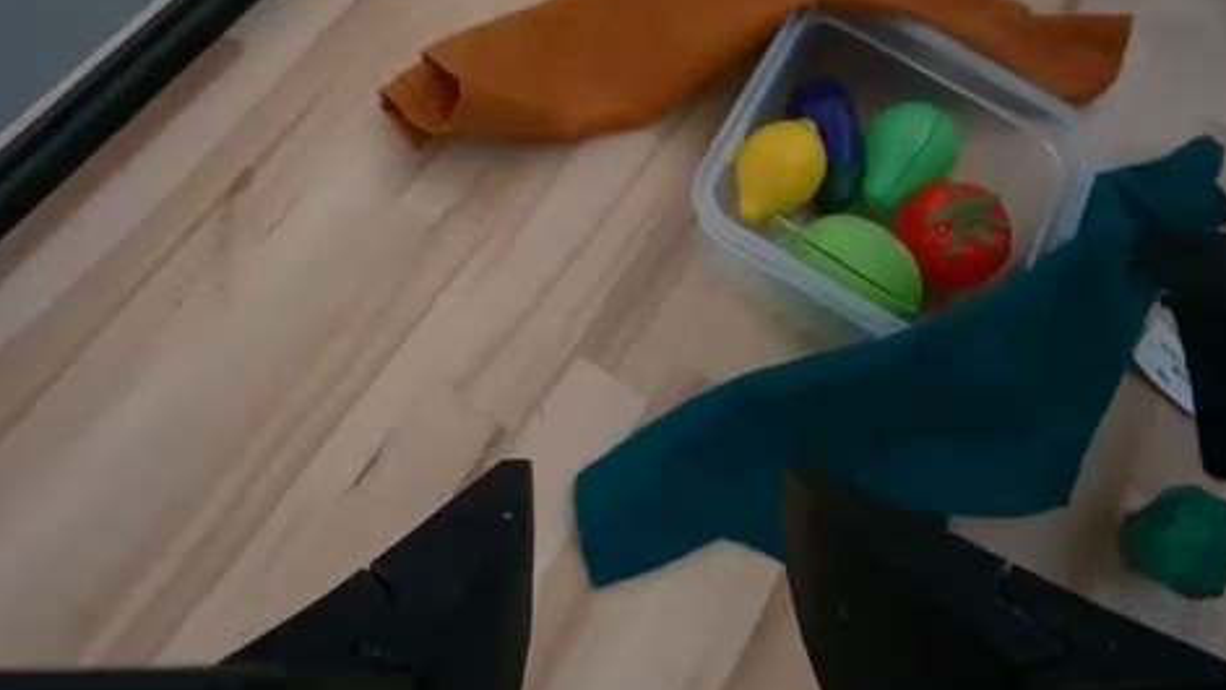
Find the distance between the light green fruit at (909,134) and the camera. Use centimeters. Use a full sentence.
From the viewpoint of this photo, the light green fruit at (909,134) is 43.5 centimeters away.

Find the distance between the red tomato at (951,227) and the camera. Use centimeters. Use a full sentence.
From the viewpoint of this photo, the red tomato at (951,227) is 41.5 centimeters away.

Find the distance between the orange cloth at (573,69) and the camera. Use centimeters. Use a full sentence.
From the viewpoint of this photo, the orange cloth at (573,69) is 45.9 centimeters away.

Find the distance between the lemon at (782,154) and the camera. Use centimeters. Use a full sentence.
From the viewpoint of this photo, the lemon at (782,154) is 42.3 centimeters away.

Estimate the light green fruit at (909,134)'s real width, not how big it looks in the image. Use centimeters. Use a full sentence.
From the image, the width of the light green fruit at (909,134) is estimated at 5.2 centimeters.

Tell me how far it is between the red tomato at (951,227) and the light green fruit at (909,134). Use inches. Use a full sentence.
The segment joining the red tomato at (951,227) and the light green fruit at (909,134) has a length of 2.2 inches.

